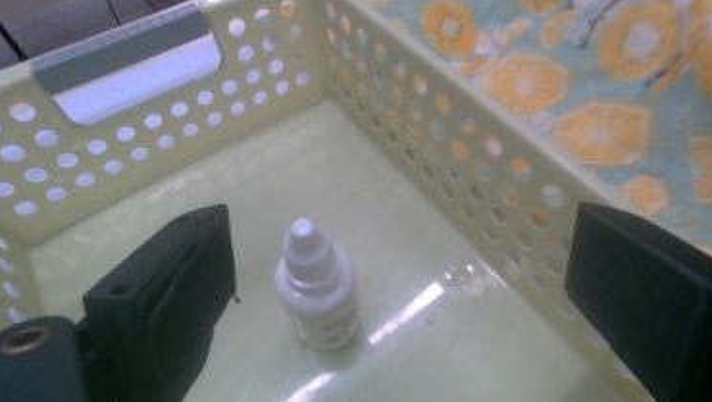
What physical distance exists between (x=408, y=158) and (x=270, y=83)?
3.78 inches

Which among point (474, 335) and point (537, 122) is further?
point (537, 122)

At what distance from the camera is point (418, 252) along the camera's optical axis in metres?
0.215

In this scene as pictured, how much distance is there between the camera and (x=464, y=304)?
19.9 centimetres

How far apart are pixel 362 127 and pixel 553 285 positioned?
139 millimetres

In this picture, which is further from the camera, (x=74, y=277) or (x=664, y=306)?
(x=74, y=277)

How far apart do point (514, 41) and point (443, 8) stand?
5.7 cm

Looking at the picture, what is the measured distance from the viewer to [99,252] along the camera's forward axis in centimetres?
22.3

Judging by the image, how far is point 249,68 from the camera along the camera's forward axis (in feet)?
0.778

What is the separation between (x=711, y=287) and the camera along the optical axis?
61mm

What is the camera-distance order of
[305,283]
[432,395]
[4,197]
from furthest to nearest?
[4,197], [432,395], [305,283]

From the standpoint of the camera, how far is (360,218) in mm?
228

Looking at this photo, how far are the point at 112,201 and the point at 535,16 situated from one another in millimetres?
323

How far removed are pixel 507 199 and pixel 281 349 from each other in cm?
12.1

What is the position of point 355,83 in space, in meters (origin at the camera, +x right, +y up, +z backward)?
(-0.001, 0.067, -0.239)

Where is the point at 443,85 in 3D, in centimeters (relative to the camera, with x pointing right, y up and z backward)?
(3.7, 4.9, -17.6)

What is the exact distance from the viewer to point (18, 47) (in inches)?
55.94

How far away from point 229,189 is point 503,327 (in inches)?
6.44

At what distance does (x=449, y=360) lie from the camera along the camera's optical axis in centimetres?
18.6

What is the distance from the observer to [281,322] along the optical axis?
0.199m

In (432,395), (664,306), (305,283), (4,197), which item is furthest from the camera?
(4,197)

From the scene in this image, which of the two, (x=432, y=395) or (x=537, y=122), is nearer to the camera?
(x=432, y=395)

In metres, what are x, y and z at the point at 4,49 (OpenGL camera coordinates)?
(-1.221, 0.529, -1.451)
